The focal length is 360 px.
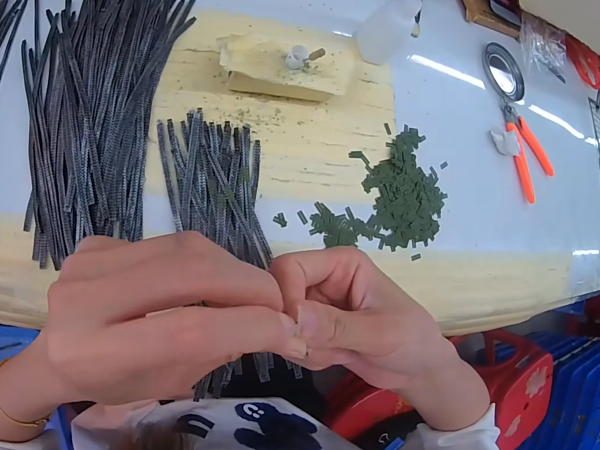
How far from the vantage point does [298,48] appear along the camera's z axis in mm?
227

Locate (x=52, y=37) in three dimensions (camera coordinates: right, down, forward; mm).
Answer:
(-194, -151, 205)

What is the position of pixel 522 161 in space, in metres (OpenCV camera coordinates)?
(0.265, -0.067, 0.355)

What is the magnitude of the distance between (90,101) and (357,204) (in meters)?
0.216

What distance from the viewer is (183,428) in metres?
0.256

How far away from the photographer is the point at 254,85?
25.9 cm

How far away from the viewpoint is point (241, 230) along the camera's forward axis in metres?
0.239

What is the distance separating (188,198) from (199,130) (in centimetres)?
4.9

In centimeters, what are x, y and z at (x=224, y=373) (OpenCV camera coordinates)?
(-5.0, 10.7, 23.5)

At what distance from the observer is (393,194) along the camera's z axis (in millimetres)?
293

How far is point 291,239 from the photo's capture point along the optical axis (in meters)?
0.264

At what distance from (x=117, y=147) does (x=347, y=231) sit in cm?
18.2

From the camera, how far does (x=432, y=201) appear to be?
31.0 cm

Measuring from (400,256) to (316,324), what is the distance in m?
0.176

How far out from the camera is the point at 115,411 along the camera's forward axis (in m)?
0.333

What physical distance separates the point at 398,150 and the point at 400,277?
0.109 meters

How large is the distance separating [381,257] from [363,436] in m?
0.464

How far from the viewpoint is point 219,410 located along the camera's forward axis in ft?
1.005
